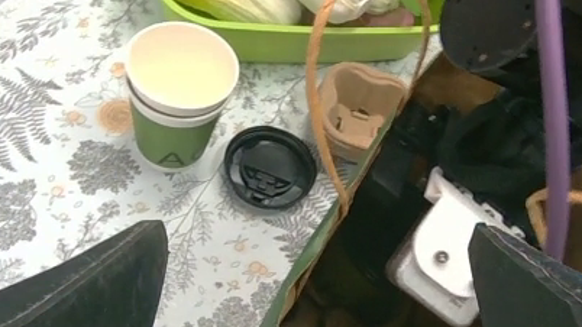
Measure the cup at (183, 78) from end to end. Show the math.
Physical size ≈ 12.8 cm
Endpoints: (183, 23), (183, 167)
Size in pixels = 167 - 23 = 144 px
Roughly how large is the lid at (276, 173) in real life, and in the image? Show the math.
Physical size ≈ 9.0 cm
Endpoints: (231, 143), (307, 193)
Size in pixels = √((307 - 231)² + (193 - 143)²) = 91 px
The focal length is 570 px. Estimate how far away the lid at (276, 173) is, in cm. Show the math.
Distance from the camera = focal length · physical size / size in pixels = 570 · 9.0 / 91 = 56.4 cm
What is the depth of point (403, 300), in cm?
44.0
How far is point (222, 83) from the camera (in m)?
0.455
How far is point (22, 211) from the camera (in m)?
0.481
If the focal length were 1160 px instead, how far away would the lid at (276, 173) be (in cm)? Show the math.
Distance from the camera = focal length · physical size / size in pixels = 1160 · 9.0 / 91 = 114.7 cm
